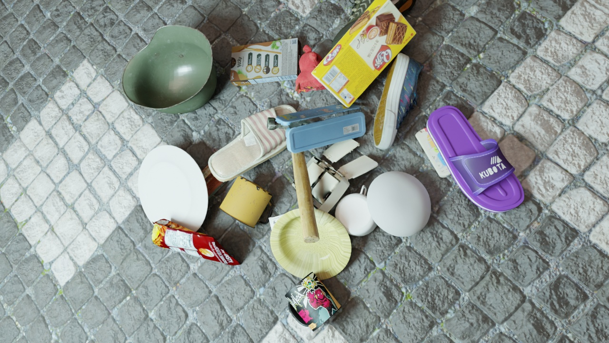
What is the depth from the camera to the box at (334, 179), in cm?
101.3
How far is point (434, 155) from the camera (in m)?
0.982
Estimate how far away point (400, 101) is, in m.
0.977
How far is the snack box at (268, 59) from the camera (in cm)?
115.7
